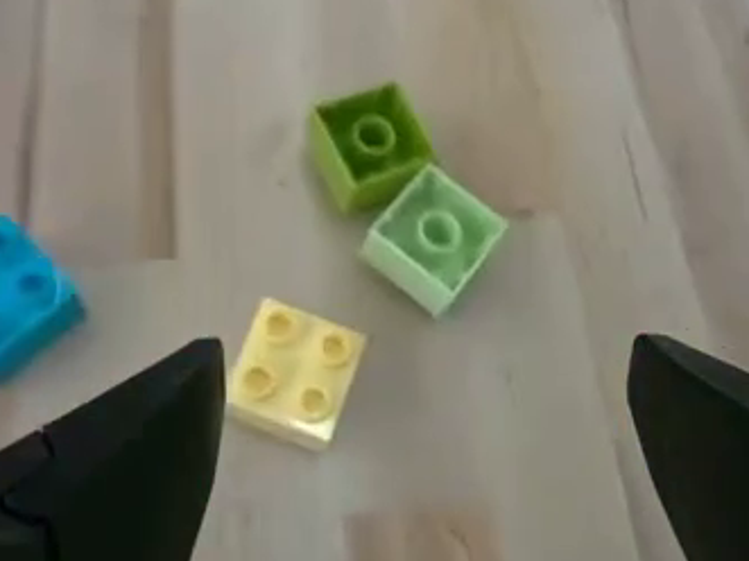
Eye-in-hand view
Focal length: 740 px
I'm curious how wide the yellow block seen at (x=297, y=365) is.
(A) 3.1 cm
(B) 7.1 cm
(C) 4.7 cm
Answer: (A) 3.1 cm
